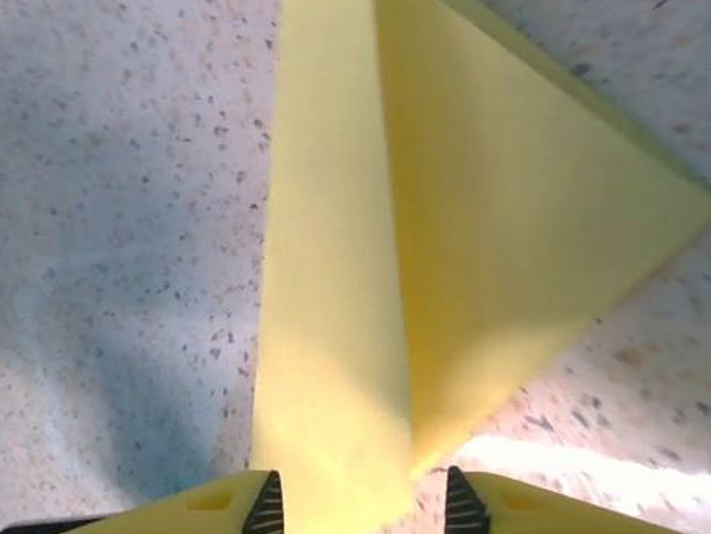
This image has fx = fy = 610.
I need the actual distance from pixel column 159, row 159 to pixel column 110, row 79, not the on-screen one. My estimate is 3.0 cm.
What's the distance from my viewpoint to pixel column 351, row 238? It's about 12.8 cm away.
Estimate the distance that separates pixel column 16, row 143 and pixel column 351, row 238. Best guess: 16.5 cm.
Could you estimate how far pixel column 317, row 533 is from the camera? Somewhere near 16.3 cm.
